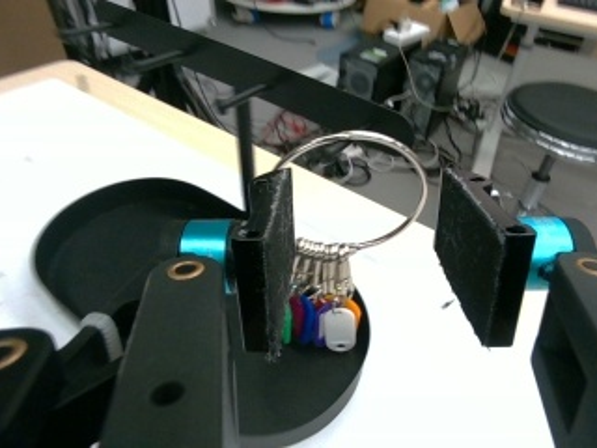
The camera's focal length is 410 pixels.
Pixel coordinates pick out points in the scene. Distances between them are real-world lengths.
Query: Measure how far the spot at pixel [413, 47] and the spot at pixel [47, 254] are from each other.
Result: 63.3 in
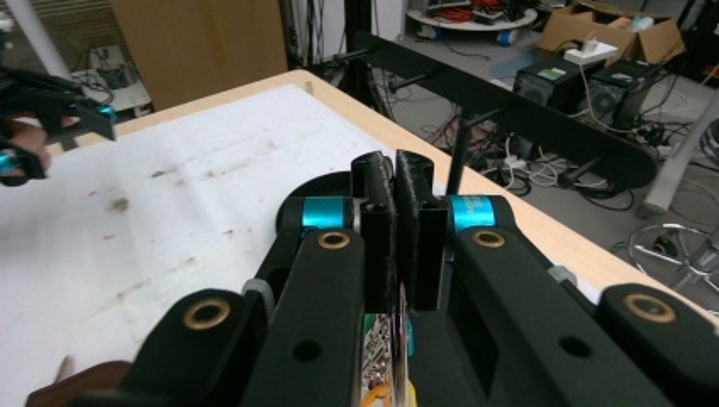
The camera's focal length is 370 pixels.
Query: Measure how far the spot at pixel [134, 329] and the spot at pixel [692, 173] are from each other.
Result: 76.1 in
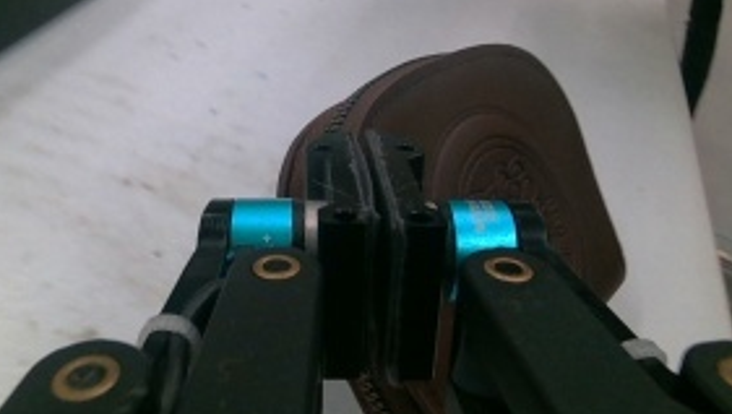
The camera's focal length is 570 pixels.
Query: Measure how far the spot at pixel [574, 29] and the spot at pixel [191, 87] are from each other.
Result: 9.0 in
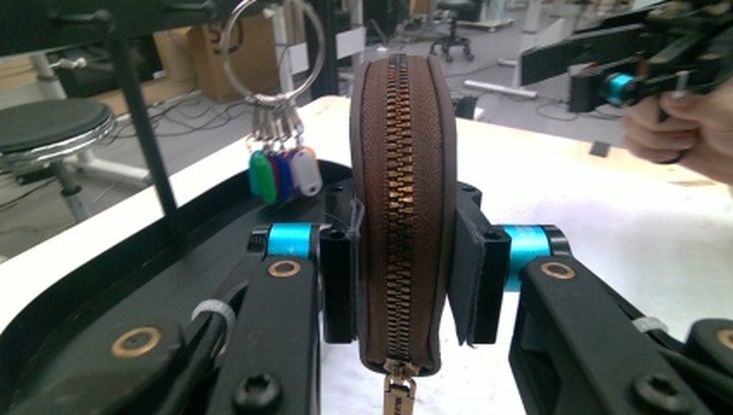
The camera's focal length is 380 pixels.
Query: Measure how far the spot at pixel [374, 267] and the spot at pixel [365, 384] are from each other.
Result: 6.1 in
